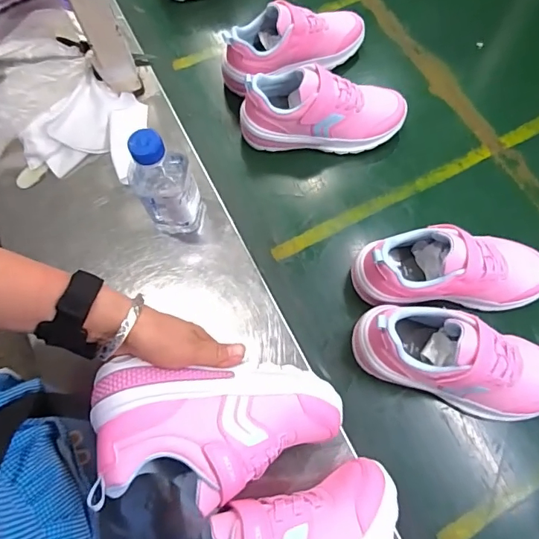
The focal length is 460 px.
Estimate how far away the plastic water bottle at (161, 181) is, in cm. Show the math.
Edge pixels: (142, 128), (182, 234)
True size across the view ≈ 12.4 cm
Size in pixels = √((182 − 142)² + (234 − 128)²) = 113 px
Distance = focal length × true size ÷ size in pixels = 460 × 12.4 ÷ 113 = 50.5 cm
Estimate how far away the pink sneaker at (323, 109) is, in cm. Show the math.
Edge pixels: (241, 105), (407, 113)
True size across the view ≈ 22.5 cm
Size in pixels = √((407 − 241)² + (113 − 105)²) = 166 px
Distance = focal length × true size ÷ size in pixels = 460 × 22.5 ÷ 166 = 62.3 cm
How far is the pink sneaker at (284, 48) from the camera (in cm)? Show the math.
Edge pixels: (221, 64), (363, 20)
True size across the view ≈ 21.6 cm
Size in pixels = √((363 − 221)² + (64 − 20)²) = 149 px
Distance = focal length × true size ÷ size in pixels = 460 × 21.6 ÷ 149 = 66.7 cm
